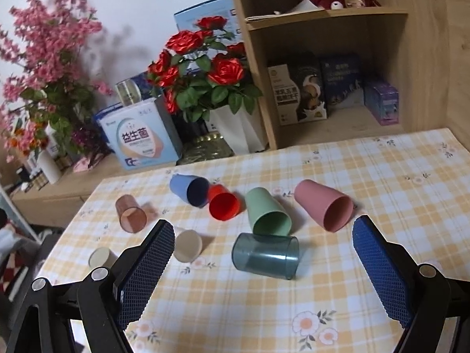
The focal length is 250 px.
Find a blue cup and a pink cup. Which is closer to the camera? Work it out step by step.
Blue cup: pixel (191, 189), depth ≈ 54.5 cm
Pink cup: pixel (308, 191), depth ≈ 44.1 cm
Depths: 44.1 < 54.5
Closer: pink cup
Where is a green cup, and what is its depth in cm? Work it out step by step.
Position in the image: (268, 207)
Edges: (248, 216), (283, 209)
Apparent size = sqrt((283 - 248)^2 + (216 - 209)^2) = 36 px
Physical size ≈ 6.3 cm
Distance = focal length * physical size / apparent size = 250 * 6.3 / 36 = 43.8 cm
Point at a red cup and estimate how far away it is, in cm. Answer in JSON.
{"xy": [224, 205], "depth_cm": 51.5}
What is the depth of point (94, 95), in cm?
103.6
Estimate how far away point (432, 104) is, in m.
0.564
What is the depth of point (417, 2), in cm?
42.3
